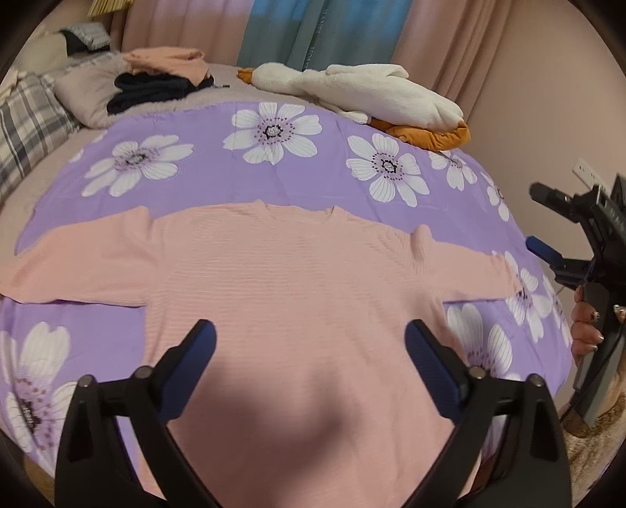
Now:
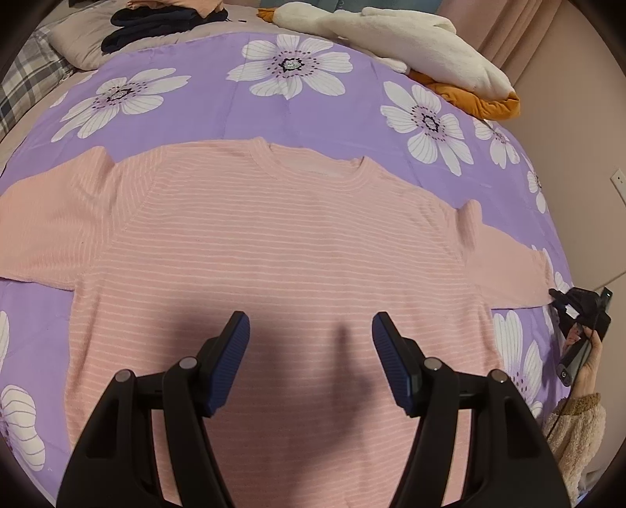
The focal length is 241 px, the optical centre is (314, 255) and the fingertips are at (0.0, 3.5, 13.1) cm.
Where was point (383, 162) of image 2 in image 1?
[349, 207]
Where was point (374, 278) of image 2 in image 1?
[349, 291]
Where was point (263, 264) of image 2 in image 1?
[274, 284]
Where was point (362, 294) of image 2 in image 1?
[342, 304]
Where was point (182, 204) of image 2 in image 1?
[216, 249]
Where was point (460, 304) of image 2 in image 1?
[415, 301]
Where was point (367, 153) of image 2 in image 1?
[336, 203]
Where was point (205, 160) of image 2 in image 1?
[225, 218]
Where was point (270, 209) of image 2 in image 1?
[274, 250]
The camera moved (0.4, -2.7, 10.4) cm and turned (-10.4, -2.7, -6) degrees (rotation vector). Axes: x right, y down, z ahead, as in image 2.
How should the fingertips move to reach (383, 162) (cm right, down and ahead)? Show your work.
In image 1: (349, 207)
Lens distortion: too large to triangulate
Depth ≈ 29.2 cm
Right of the camera ≈ 9.1 cm
Down from the camera ≈ -12.4 cm
Offset = (right, down, depth) - fingertips = (9.1, -12.4, 29.2) - (0.0, 3.5, 13.1) = (9.1, -15.9, 16.1) cm
Between the fingers? no
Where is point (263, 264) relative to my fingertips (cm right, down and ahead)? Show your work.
In image 1: (274, 284)
Lens distortion: small
Corrected for the turn = (274, 284) rotated by (10.4, 2.7, 6) degrees = (285, 236)
Shift in y = 236 - 264 = -28 px
Pixels from centre = 236 - 255 = -19 px
Depth = (focal length × move down - pixels from centre × move ahead) / shift = (241 × (-2.7) - (-19) × 10.4) / (-28) = (-650.7 - (-197.6)) / (-28) = -453.1 / (-28) = 16.2 cm
Right of the camera = (x - centre x) × depth / focal length = (263 - 314) × 16.2 / 241 = -3.4 cm
Down from the camera = (y - centre y) × depth / focal length = (264 - 255) × 16.2 / 241 = 0.6 cm
Offset = (right, down, depth) - fingertips = (-3.4, 0.6, 16.2) - (0.0, 3.5, 13.1) = (-3.4, -2.9, 3.1) cm
Between the fingers? no
